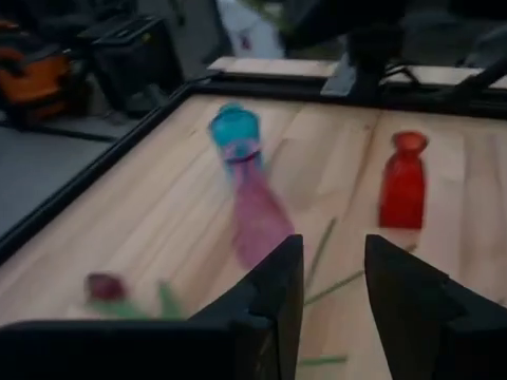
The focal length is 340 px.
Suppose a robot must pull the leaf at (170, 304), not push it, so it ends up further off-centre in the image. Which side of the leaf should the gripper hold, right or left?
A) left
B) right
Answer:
A)
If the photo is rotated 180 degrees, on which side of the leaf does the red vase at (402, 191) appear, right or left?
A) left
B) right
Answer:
A)
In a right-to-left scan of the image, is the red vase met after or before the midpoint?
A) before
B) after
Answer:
A)
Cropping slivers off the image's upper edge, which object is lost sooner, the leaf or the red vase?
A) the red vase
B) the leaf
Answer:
A)
